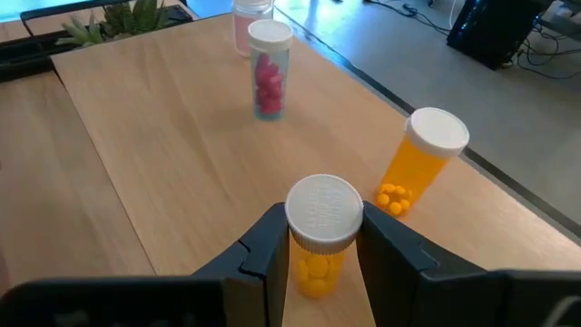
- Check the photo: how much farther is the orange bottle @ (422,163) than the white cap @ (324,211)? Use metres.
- 0.037 meters
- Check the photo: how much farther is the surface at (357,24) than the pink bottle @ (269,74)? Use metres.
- 2.342 meters
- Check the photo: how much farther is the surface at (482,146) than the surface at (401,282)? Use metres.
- 1.625 meters
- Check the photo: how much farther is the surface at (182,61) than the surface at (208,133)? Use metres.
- 0.048 meters
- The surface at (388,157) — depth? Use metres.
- 0.202 meters
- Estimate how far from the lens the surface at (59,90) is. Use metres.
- 0.419 meters
